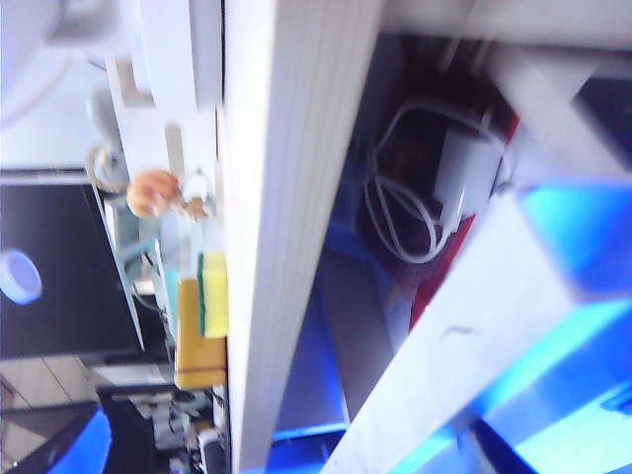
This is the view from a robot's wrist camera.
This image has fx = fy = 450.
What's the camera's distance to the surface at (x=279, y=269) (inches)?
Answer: 6.7 inches.
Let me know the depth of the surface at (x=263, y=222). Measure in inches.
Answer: 5.8 inches.
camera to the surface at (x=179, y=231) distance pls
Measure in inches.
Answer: 31.4 inches.
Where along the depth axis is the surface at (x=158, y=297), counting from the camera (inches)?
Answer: 47.8 inches.
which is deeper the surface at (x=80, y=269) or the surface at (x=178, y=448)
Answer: The surface at (x=178, y=448).
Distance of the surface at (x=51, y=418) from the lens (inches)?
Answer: 50.4 inches.
